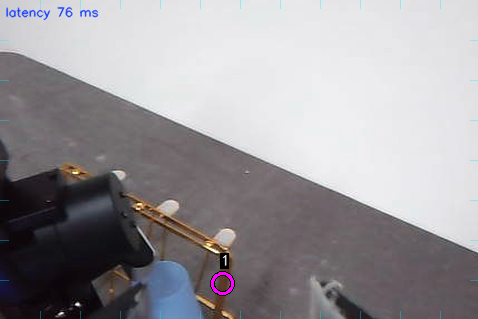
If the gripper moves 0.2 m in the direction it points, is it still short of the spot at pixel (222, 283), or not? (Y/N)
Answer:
Y.
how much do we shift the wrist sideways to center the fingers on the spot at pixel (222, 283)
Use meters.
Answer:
Left 0.019 m.
